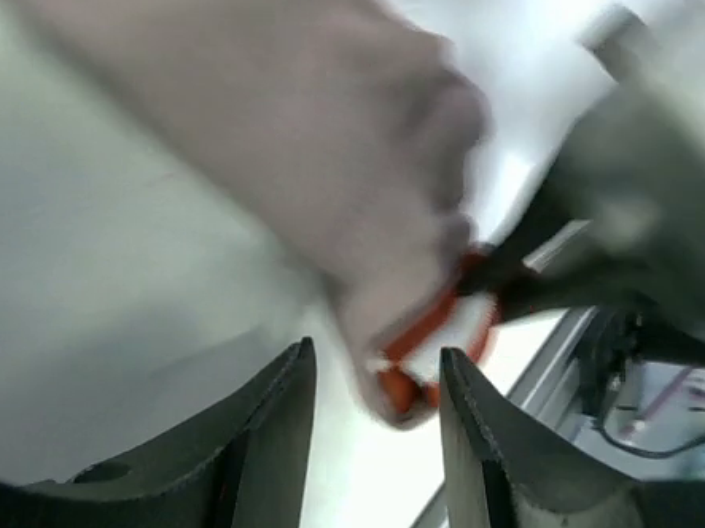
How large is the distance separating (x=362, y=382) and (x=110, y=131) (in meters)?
0.11

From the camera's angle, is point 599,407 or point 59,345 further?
point 599,407

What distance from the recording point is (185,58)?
0.486 ft

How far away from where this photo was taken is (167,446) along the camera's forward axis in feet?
0.28

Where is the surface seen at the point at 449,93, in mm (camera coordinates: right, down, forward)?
(33, -57, 207)

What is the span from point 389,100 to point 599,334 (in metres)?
0.25

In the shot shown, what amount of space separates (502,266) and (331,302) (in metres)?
0.06

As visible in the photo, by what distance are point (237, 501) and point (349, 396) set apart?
12.3cm

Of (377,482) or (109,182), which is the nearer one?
(109,182)

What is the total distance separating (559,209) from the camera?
165 mm

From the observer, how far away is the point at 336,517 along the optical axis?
20.1 centimetres

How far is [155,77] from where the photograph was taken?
14.3 centimetres

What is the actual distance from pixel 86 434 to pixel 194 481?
0.246 feet

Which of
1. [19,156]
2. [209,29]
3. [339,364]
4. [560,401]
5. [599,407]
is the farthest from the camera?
[599,407]

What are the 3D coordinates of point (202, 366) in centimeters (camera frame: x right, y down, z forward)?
(-3.7, 2.6, 15.6)

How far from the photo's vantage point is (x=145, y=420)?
145mm

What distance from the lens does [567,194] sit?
15.9 centimetres

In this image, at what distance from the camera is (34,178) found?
0.405 feet

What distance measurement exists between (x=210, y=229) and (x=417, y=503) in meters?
0.14

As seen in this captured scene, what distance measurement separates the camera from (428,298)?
20.7cm

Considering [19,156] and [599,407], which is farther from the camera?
[599,407]

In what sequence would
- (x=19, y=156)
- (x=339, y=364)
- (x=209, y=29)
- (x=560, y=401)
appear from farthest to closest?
(x=560, y=401) > (x=339, y=364) > (x=209, y=29) > (x=19, y=156)

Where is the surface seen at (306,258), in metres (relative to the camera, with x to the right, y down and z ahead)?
(-0.013, -0.001, 0.183)
